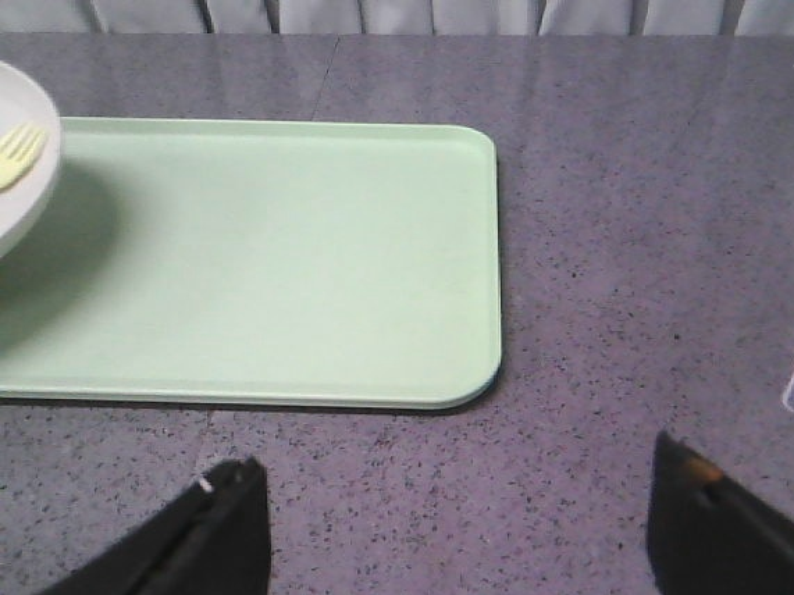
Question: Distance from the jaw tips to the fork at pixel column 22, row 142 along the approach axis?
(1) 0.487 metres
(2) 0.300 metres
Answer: 2

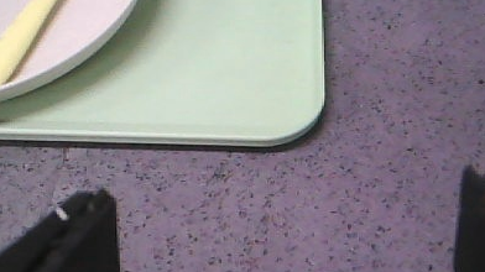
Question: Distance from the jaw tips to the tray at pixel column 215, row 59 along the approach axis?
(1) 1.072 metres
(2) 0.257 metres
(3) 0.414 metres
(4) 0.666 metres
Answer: 2

